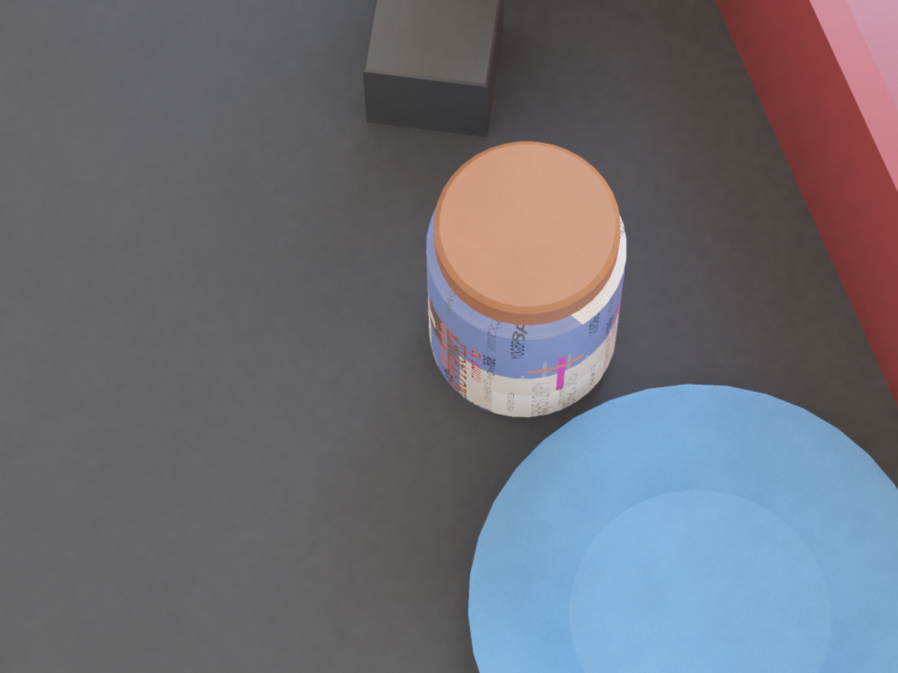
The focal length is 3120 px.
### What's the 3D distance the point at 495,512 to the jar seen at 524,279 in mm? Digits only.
106

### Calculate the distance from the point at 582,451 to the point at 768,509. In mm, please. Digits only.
72

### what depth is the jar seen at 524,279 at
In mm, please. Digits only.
1073

